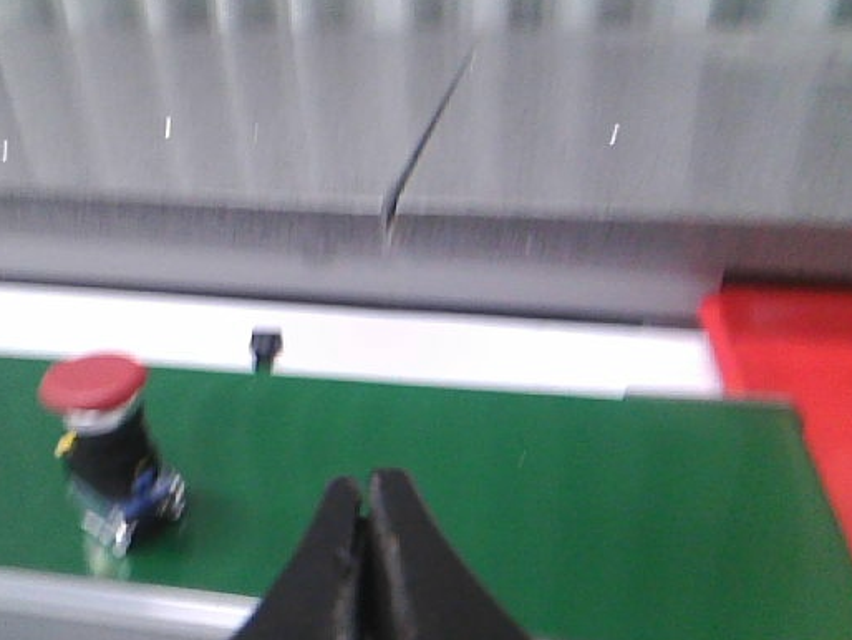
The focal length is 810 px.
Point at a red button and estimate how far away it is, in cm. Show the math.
Position in the image: (100, 435)
Edges: (85, 355), (141, 538)
Apparent size = sqrt((141 - 85)**2 + (538 - 355)**2) = 191 px
Physical size ~ 7.6 cm
Distance from the camera = focal length * physical size / apparent size = 810 * 7.6 / 191 = 32.2 cm
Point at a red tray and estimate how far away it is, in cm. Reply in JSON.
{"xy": [813, 385], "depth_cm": 50.5}
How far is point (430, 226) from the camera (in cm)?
55.1
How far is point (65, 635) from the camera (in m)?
0.329
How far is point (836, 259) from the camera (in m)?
0.502
